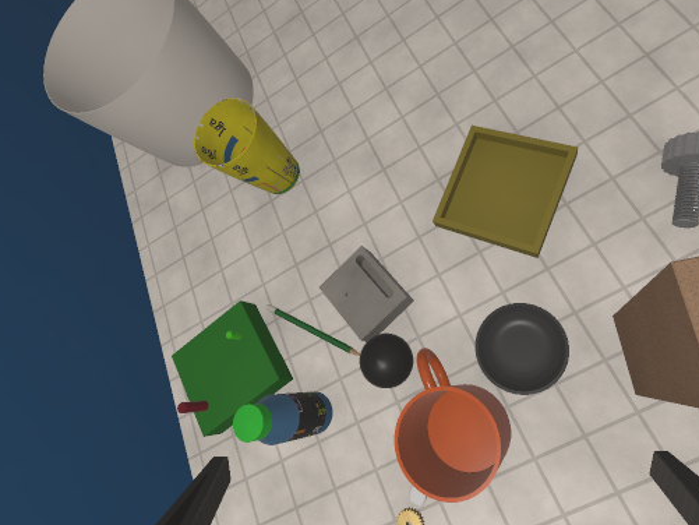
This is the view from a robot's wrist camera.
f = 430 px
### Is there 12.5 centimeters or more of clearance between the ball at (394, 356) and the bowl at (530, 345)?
No

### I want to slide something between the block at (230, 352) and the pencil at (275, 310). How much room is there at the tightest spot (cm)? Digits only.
1.1

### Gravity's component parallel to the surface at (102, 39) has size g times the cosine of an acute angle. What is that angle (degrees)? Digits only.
2

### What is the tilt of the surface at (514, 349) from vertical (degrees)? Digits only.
90

